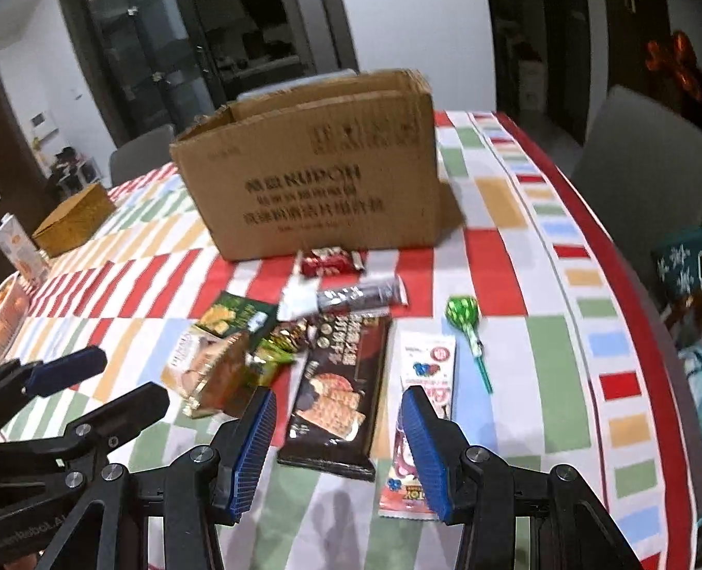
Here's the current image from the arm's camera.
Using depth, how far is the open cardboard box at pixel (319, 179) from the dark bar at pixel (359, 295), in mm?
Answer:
Estimated: 101 mm.
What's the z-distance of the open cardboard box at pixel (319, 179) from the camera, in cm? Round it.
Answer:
Looks like 25 cm.
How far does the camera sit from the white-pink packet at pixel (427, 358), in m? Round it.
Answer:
Close to 0.21 m.
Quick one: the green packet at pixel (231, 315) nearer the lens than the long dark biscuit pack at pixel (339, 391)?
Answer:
nope
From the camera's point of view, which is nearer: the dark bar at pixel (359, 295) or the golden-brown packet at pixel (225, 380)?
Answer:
The closer one is the golden-brown packet.
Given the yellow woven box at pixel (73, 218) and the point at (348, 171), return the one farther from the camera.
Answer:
The yellow woven box at pixel (73, 218) lies farther out.
